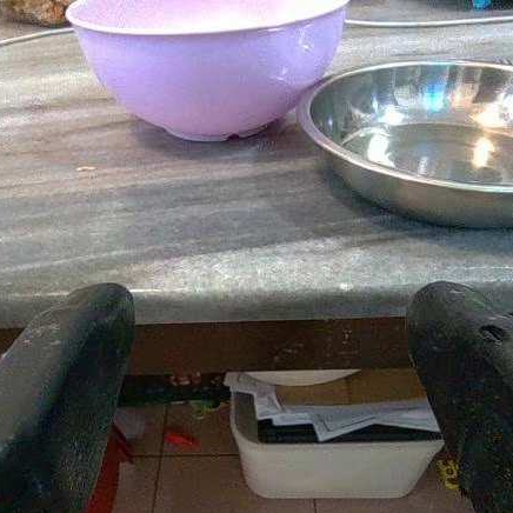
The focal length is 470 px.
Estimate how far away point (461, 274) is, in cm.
17.1
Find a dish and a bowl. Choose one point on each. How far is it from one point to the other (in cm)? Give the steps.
Dish: pixel (468, 141), depth ≈ 23.7 cm
Bowl: pixel (205, 59), depth ≈ 20.2 cm
Difference in the image plane ≈ 13.2 cm
Depth difference = 23.7 - 20.2 = 3.5 cm
Straight-line distance = √(difference in the image plane² + depth difference²) = √(13.2² + 3.5²) = 13.7 cm
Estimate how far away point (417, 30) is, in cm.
40.2
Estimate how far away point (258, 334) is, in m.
0.182
